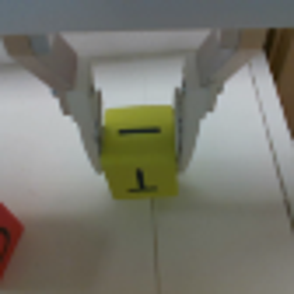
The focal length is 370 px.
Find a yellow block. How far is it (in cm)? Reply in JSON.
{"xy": [138, 159], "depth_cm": 17.3}
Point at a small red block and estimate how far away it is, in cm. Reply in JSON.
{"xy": [12, 229], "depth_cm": 19.1}
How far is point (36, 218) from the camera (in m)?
0.207
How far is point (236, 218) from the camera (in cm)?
20.2
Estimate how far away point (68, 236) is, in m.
0.201
